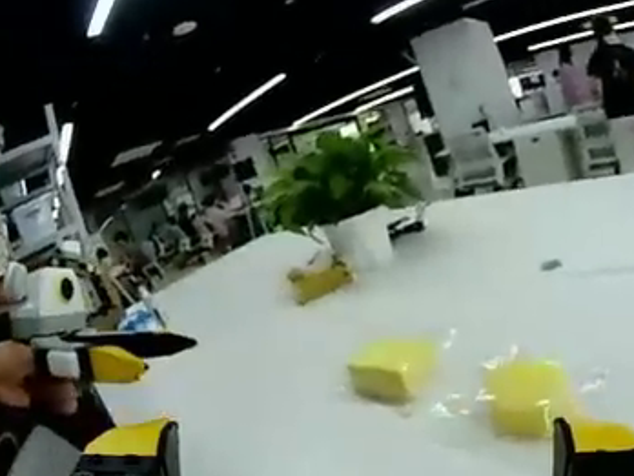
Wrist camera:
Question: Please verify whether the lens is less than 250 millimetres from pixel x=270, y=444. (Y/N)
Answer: N

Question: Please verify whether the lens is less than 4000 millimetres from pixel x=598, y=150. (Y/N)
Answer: Y

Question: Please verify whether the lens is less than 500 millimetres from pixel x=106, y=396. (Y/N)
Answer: N

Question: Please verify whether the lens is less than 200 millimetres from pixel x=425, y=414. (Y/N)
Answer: N

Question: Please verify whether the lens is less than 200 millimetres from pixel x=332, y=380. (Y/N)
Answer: N

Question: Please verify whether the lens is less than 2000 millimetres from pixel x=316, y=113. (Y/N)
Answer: N

